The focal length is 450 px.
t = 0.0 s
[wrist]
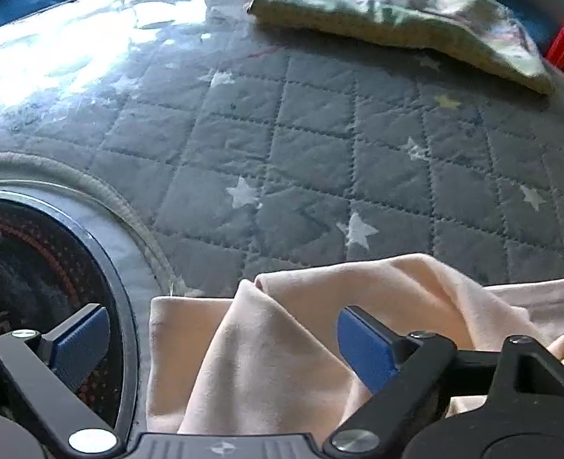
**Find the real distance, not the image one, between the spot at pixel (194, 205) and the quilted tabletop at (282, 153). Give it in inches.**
2.8

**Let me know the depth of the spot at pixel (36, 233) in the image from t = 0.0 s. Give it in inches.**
9.4

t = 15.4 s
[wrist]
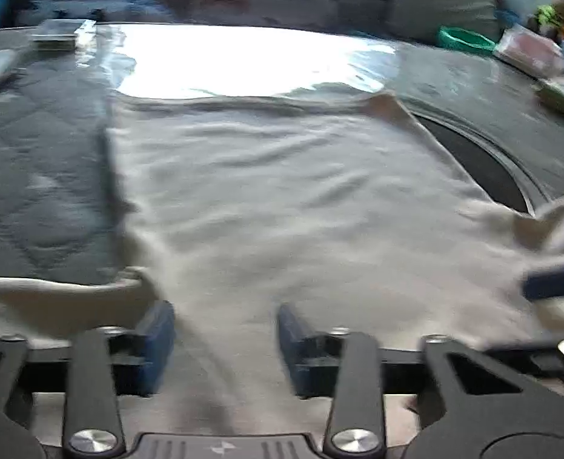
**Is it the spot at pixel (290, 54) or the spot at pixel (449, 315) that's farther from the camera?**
spot at pixel (290, 54)

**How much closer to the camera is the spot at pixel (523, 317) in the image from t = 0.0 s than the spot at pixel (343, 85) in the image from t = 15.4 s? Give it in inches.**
10.6

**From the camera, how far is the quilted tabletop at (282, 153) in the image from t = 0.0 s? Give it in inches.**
11.4

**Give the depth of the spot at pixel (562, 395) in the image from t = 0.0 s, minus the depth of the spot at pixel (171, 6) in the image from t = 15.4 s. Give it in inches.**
-59.5

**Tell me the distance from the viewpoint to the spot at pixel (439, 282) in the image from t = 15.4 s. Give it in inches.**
10.2

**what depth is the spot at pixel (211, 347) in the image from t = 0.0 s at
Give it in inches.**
7.1

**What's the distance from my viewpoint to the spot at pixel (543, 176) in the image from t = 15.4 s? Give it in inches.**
15.7

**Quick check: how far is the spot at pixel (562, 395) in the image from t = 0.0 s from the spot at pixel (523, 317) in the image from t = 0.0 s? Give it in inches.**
5.6

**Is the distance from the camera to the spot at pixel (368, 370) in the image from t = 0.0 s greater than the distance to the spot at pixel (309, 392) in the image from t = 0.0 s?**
no

